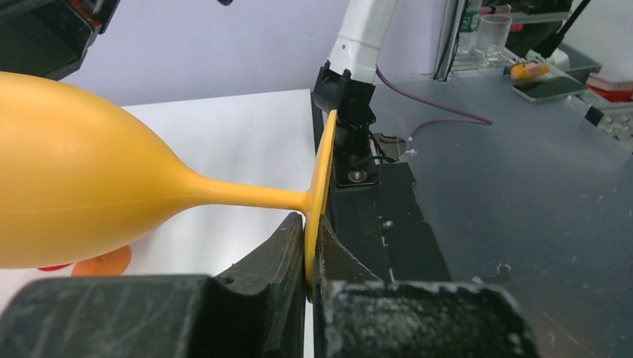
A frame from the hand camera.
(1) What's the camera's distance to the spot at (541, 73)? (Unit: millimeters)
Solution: 743
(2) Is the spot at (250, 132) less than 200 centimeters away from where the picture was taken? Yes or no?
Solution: Yes
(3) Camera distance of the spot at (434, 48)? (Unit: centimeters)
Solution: 75.5
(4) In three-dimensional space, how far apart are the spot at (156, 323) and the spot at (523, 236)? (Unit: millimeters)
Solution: 488
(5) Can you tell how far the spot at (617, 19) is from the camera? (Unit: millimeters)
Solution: 2124
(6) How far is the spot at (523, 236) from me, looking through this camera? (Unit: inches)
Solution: 16.7
